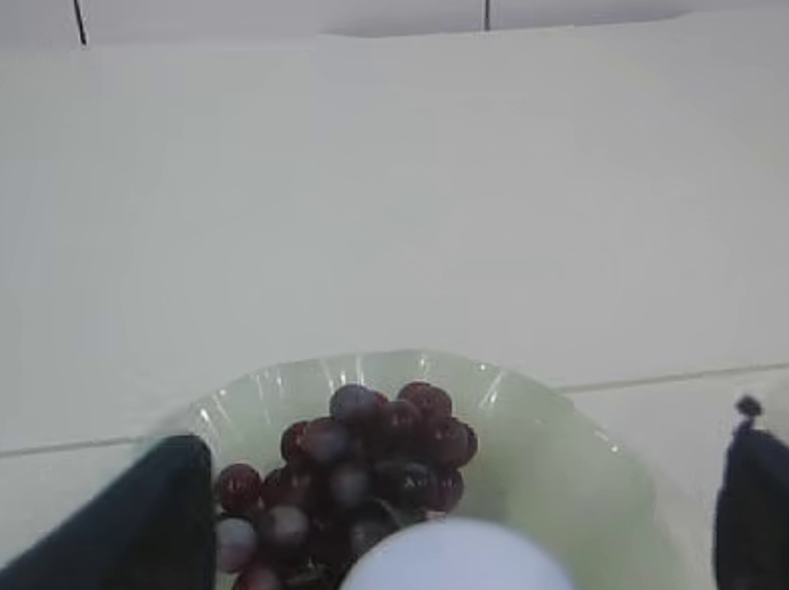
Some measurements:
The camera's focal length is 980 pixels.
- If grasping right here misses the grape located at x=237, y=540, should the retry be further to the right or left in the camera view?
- Left.
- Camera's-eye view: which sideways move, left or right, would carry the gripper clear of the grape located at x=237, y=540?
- Right.
